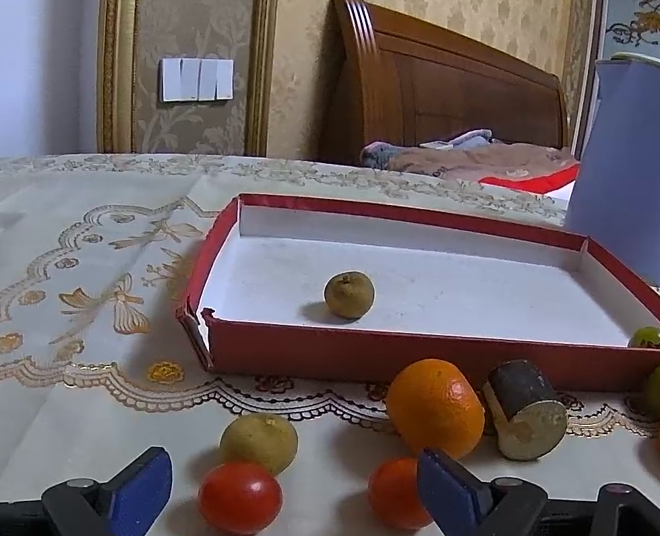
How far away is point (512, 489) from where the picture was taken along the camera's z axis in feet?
0.300

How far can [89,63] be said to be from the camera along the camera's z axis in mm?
829

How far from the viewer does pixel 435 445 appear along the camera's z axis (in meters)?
0.183

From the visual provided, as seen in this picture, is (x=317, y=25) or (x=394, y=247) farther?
(x=317, y=25)

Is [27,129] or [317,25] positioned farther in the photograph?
[317,25]

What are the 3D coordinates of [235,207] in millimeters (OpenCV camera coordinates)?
(-70, -46, 375)

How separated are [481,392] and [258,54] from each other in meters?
1.020

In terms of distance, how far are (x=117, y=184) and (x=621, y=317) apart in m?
0.512

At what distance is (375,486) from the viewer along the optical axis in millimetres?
165

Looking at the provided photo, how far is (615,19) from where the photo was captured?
298.1 cm

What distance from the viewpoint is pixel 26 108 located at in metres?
0.810

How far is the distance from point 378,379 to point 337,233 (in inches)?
7.35

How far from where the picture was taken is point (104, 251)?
0.355m

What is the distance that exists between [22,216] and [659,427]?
0.526m

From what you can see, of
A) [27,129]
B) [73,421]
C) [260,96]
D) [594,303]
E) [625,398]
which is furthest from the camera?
[260,96]

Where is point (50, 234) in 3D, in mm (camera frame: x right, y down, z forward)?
(-229, -33, 372)

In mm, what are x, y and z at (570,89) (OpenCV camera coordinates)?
(1453, -1117, 2687)

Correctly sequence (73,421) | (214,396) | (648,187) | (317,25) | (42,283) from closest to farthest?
(73,421), (214,396), (42,283), (648,187), (317,25)

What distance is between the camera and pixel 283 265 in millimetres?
359

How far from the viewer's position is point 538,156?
1744 millimetres

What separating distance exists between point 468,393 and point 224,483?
9.9 centimetres

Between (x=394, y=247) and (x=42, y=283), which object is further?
(x=394, y=247)

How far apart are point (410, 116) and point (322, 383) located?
4.332ft
